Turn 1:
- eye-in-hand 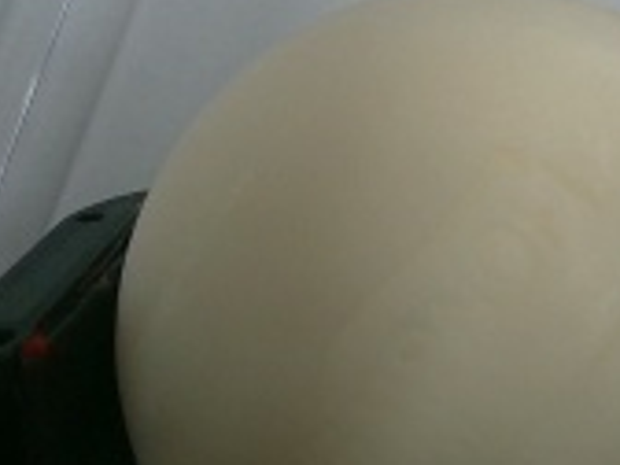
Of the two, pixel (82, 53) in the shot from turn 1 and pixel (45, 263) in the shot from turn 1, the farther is pixel (82, 53) in the shot from turn 1.
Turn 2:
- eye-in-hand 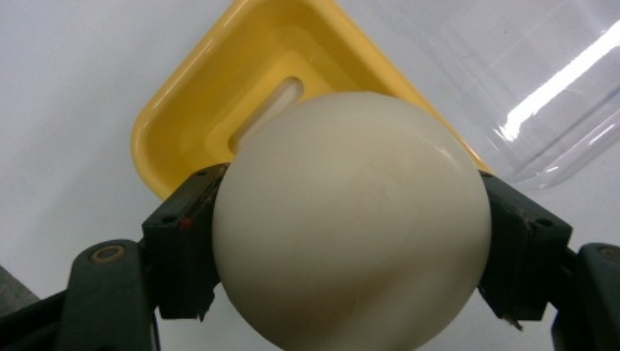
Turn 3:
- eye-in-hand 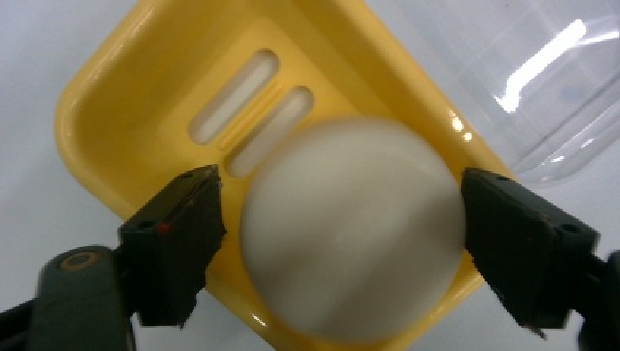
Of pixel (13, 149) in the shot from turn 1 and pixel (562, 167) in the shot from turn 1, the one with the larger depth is pixel (13, 149) in the shot from turn 1.
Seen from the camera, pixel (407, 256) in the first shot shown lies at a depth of 6 centimetres.
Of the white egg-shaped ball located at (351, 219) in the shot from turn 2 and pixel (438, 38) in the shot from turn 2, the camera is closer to the white egg-shaped ball located at (351, 219) in the shot from turn 2.
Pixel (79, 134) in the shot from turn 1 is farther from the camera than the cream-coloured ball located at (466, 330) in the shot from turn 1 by 4 centimetres.
